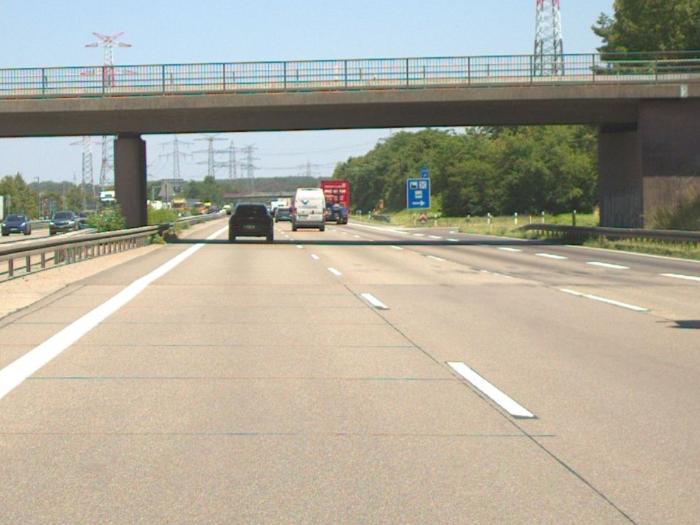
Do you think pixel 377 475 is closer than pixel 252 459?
Yes

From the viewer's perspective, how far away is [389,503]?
12357 mm

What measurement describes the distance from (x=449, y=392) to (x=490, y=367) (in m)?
2.97

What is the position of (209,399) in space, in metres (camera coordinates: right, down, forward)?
(-1.09, 1.06, 18.77)

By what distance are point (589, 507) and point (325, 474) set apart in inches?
76.5

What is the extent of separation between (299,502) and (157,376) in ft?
27.4

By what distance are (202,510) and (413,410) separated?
610 cm

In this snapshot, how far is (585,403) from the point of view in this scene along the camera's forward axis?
18732 mm

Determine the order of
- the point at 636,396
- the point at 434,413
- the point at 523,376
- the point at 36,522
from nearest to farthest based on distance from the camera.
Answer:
the point at 36,522 → the point at 434,413 → the point at 636,396 → the point at 523,376

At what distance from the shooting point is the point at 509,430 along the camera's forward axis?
53.9 ft

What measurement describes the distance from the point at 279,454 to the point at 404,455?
782 mm

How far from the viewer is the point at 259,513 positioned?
39.1ft

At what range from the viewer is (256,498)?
12.5 metres

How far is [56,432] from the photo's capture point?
15.9 meters

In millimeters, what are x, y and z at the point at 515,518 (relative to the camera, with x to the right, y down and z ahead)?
(805, 1238, 11836)

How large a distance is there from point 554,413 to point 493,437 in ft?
6.62

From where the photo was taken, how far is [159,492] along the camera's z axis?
1275 cm

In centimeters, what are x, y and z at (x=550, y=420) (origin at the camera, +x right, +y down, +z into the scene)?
(143, 112, 1726)

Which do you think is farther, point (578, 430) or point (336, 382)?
point (336, 382)

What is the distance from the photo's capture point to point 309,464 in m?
14.2

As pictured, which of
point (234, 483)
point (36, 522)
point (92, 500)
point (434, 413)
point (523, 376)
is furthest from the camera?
point (523, 376)

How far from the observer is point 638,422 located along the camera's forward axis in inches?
676

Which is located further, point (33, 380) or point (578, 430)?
point (33, 380)
